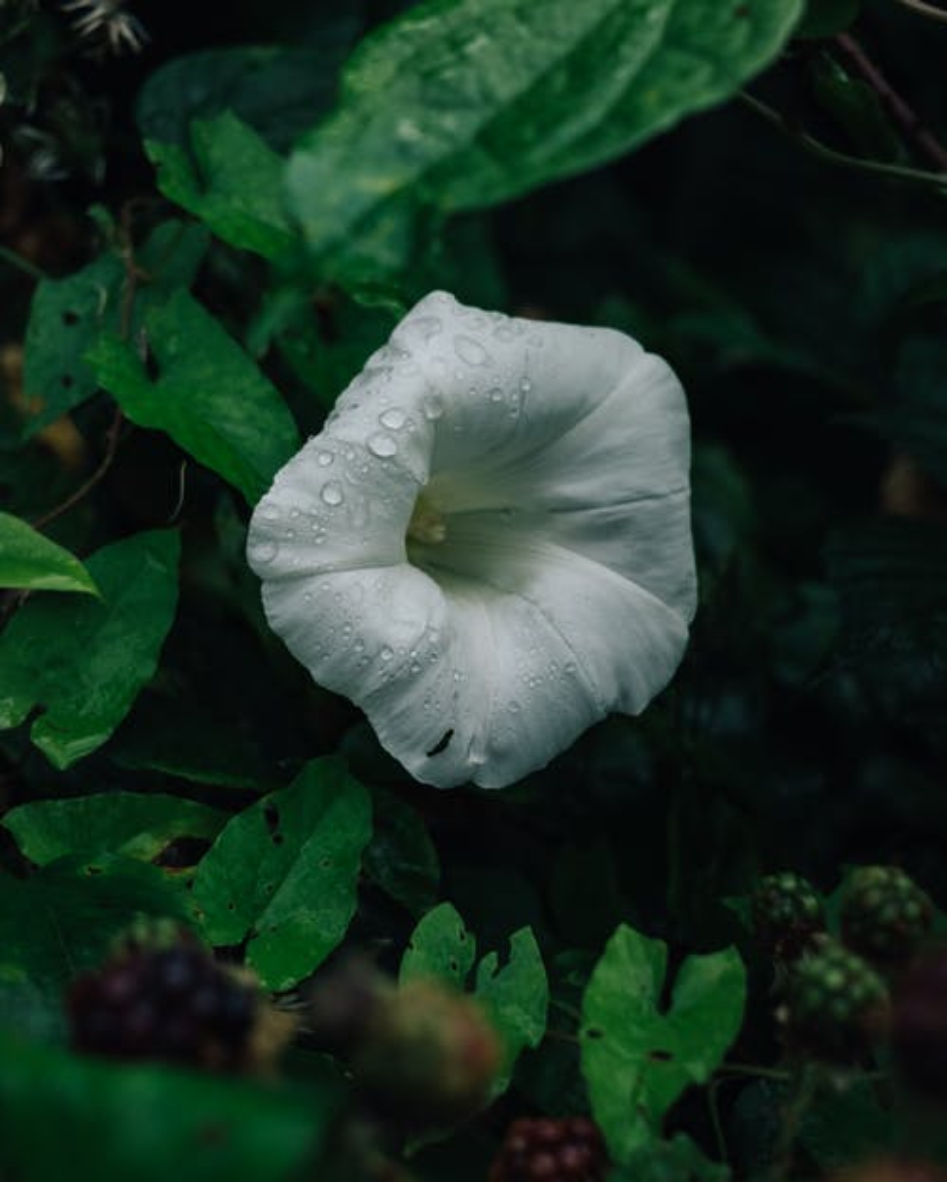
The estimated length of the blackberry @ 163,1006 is twenty millimetres.
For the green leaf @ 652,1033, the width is nineteen millimetres.
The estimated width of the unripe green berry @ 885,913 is thirteen millimetres.
